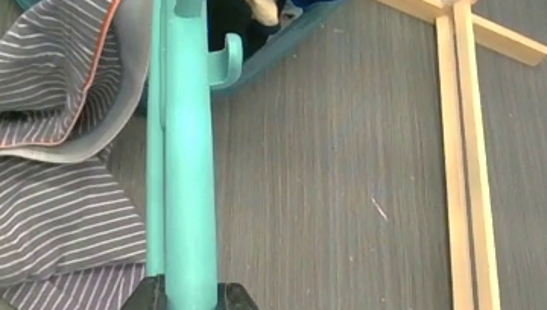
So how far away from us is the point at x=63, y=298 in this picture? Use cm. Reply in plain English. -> Roughly 41 cm from the viewpoint.
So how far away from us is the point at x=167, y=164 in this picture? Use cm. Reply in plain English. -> Roughly 13 cm from the viewpoint.
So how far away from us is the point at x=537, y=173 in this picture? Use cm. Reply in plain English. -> Roughly 71 cm from the viewpoint.
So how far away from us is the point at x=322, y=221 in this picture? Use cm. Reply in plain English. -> Roughly 55 cm from the viewpoint.
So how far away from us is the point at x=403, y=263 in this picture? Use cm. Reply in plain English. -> Roughly 57 cm from the viewpoint.
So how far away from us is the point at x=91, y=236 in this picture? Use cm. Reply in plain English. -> Roughly 43 cm from the viewpoint.
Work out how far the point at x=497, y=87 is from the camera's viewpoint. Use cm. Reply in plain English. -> 75 cm, roughly.
